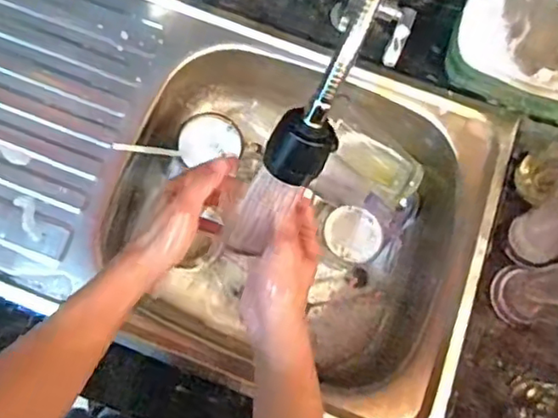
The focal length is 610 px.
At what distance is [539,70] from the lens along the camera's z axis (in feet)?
2.099

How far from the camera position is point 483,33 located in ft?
2.175

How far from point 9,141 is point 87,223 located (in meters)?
0.133

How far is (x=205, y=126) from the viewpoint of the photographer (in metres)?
0.694

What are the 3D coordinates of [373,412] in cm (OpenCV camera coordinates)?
(9.6, 21.1, 66.5)

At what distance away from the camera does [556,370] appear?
2.236 ft

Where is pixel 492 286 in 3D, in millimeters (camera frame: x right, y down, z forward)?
(223, 80, 673)

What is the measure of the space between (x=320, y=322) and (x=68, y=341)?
1.170 ft

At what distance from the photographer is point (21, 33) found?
0.688 metres

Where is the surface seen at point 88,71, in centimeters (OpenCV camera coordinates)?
(-22.5, -16.2, 68.7)

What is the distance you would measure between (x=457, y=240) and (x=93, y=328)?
16.07 inches

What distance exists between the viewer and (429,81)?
2.310 ft

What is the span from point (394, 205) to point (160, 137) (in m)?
0.314

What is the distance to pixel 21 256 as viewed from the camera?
0.638 meters

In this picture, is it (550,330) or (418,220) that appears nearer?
(550,330)

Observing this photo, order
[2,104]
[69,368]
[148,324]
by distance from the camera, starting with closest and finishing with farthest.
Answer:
[69,368], [2,104], [148,324]

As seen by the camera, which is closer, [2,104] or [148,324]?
[2,104]

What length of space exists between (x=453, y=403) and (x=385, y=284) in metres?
0.171

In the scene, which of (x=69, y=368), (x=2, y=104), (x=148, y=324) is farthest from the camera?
(x=148, y=324)

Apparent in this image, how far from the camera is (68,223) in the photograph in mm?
649

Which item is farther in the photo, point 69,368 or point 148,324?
point 148,324

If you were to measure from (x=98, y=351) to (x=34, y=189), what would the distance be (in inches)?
9.76

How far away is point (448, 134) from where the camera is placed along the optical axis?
71.3 centimetres
